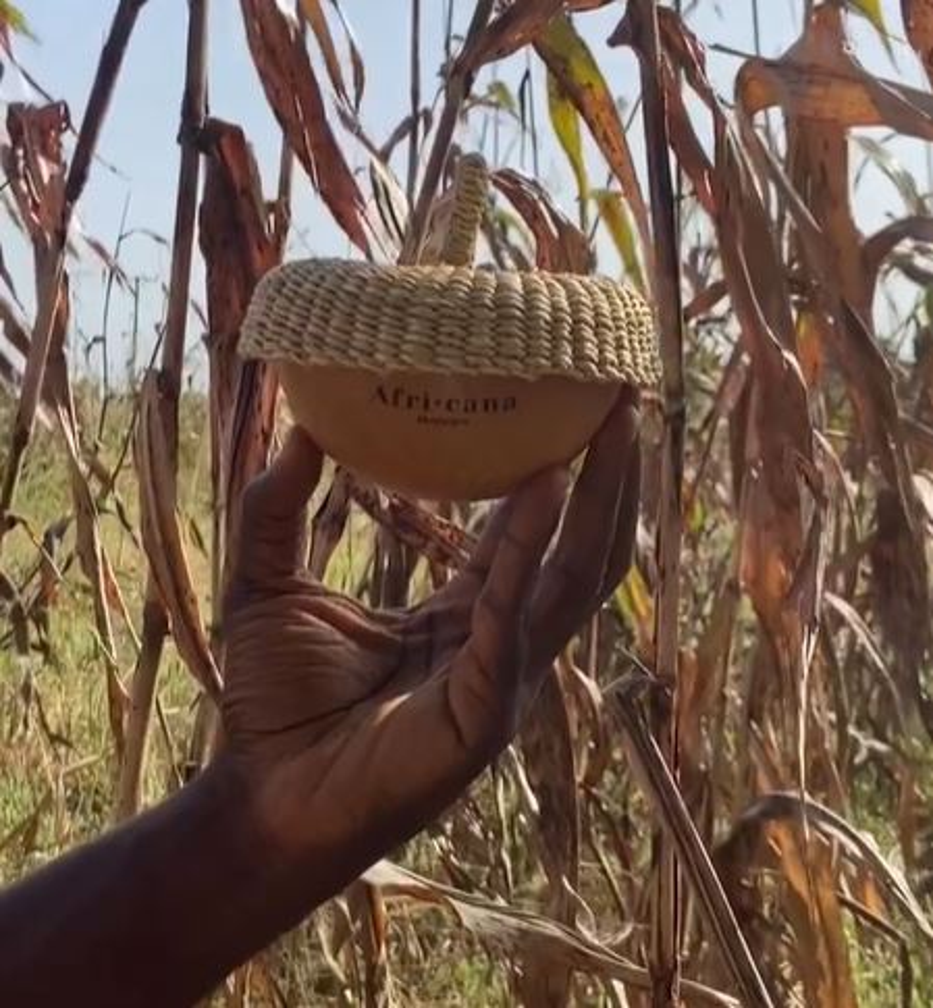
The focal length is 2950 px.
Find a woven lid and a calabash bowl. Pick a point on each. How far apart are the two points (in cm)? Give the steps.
Woven lid: at (451, 321), depth: about 93.3 cm
Calabash bowl: at (449, 368), depth: about 93.4 cm
Offset across the image: about 1.5 cm
Depth offset = 93.4 - 93.3 = 0.1 cm
Straight-line distance = sqrt(offset across the image^2 + depth offset^2) = sqrt(1.5^2 + 0.1^2) = 1.5 cm
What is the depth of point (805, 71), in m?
1.246
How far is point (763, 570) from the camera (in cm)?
124.6
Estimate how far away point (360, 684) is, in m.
0.999
